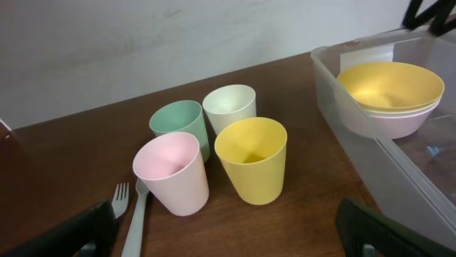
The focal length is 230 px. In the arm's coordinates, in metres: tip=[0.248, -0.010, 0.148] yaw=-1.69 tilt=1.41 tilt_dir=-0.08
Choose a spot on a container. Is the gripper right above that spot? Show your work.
Container: pixel (412, 178)
Where the gripper would land: below the image
Offset right in the image ≈ 0.122 m
Offset up in the image ≈ 0.057 m
Image right, in the arm's axes = (cos(yaw), sin(yaw)) = (cos(-1.69), sin(-1.69)) = (-0.119, -0.993)
Image up, in the arm's axes = (-sin(yaw), cos(yaw)) = (0.993, -0.119)
Move = offset right · image right + offset up · image up = 0.122 · (-0.119, -0.993) + 0.057 · (0.993, -0.119) = (0.042, -0.128) m
Target = tip + move = (0.248, -0.010) + (0.042, -0.128) = (0.290, -0.138) m
Distance to move = √(0.042² + (-0.128)²) = 0.135 m
Lined up (within 0.02 m)? 0.135 ≥ 0.02, so no
